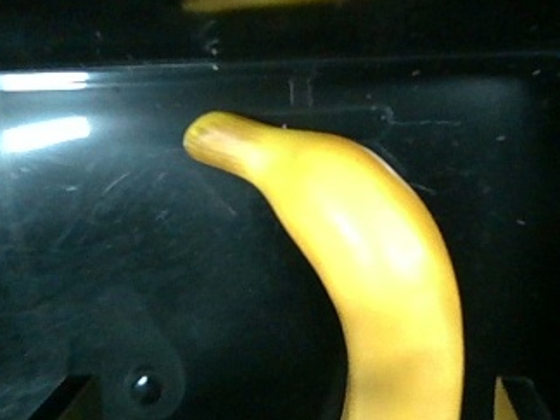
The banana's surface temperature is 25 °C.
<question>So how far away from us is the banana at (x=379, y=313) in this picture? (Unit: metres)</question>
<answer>0.184 meters, roughly.</answer>
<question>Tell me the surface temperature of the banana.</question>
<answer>The banana's surface temperature is 25 °C.</answer>
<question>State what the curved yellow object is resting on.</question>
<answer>The banana is lying on a dark, shiny surface.</answer>
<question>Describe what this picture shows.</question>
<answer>A yellow banana lies on a glossy black surface marked with scratches, specks and bright light reflections, with a bit of something yellow at the top edge.</answer>
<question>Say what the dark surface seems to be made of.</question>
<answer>Shiny black plastic, it seems</answer>
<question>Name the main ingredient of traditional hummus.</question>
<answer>Chickpeas</answer>
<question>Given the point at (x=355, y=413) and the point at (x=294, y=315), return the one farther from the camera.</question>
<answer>The point at (x=294, y=315) is the farther one.</answer>
